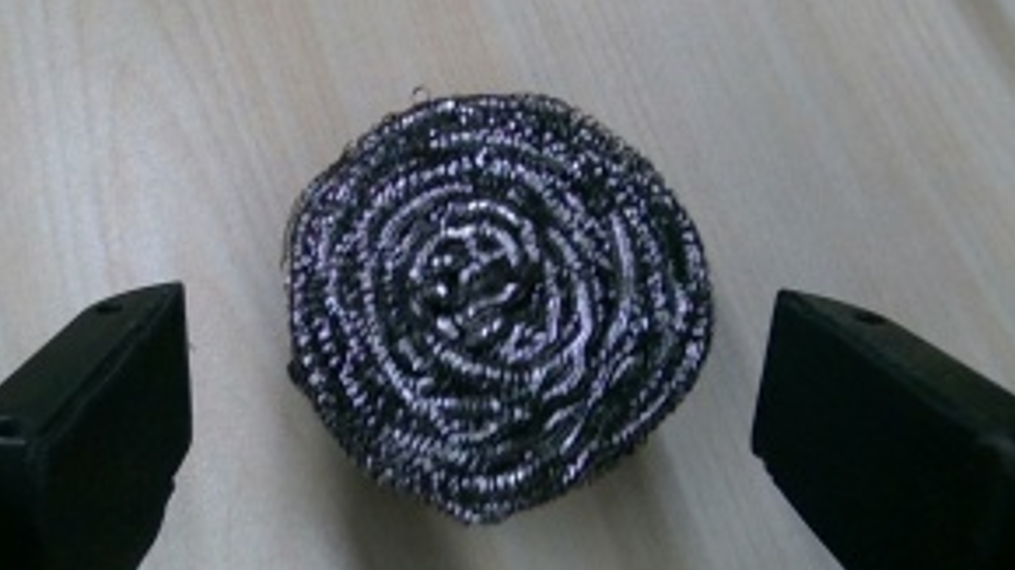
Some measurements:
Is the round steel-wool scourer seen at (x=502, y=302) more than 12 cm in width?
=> No.
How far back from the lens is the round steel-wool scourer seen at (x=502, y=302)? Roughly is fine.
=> The round steel-wool scourer seen at (x=502, y=302) sits about 10 cm away.
